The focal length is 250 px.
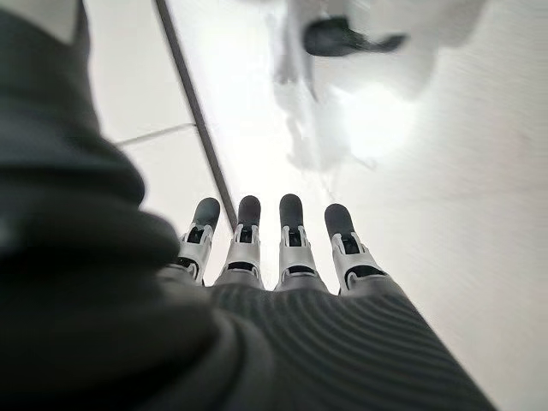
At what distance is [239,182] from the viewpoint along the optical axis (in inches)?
25.75

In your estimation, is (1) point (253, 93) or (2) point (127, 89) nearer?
(2) point (127, 89)

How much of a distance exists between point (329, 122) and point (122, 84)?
404 mm

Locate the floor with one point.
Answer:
(367, 128)

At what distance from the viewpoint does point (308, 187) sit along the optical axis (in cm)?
61.7

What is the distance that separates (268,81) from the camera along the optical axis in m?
0.554

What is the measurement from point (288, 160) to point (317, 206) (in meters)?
0.135

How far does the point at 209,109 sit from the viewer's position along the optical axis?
1.994 ft

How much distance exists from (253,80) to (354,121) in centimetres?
23.8

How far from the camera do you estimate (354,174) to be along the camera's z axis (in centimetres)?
58.2

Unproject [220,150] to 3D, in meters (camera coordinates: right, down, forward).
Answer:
(-0.077, -0.144, 0.636)

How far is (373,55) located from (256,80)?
0.773 ft

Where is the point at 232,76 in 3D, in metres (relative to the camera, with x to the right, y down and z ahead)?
(-0.041, -0.293, 0.569)

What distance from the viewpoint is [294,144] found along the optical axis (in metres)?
0.590

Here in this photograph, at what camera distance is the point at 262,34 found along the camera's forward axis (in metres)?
0.524

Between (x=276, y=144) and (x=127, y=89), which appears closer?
(x=127, y=89)

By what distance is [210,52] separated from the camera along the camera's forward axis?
1.841 feet
